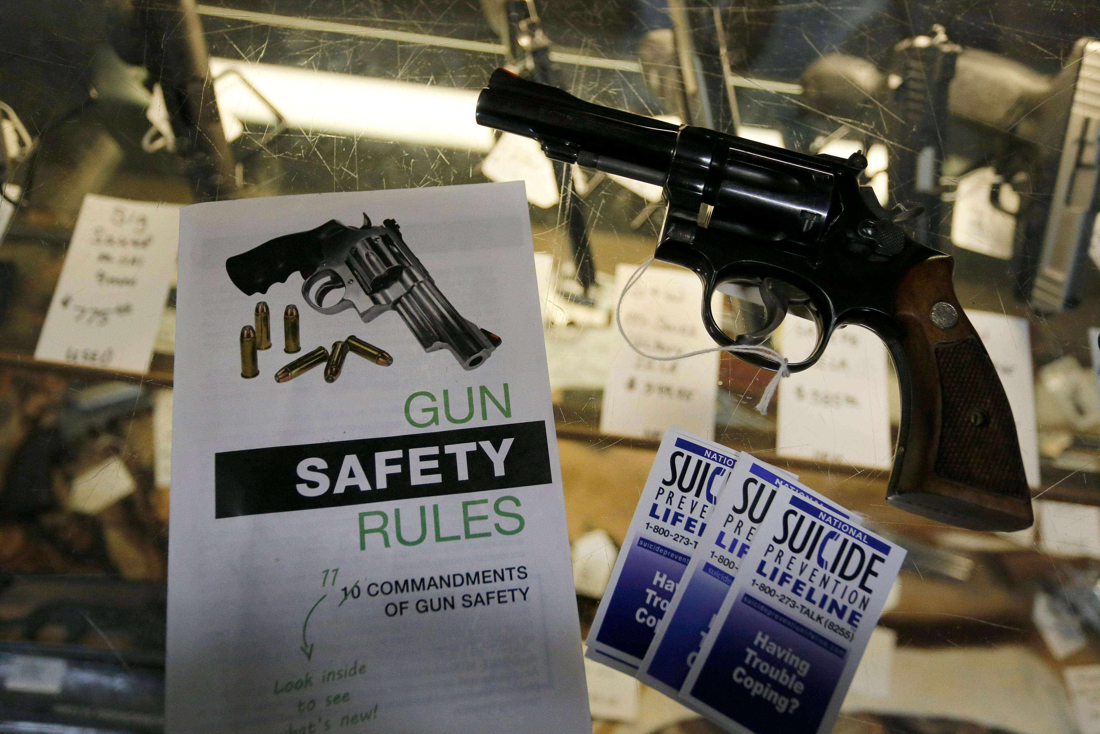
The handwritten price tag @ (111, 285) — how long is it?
~0.070 m
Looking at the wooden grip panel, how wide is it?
~0.038 m
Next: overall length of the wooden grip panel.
~0.095 m
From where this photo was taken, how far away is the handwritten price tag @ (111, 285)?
~0.313 m
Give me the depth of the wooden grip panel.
~0.272 m
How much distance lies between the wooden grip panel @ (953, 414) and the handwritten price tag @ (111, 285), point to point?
~0.324 m
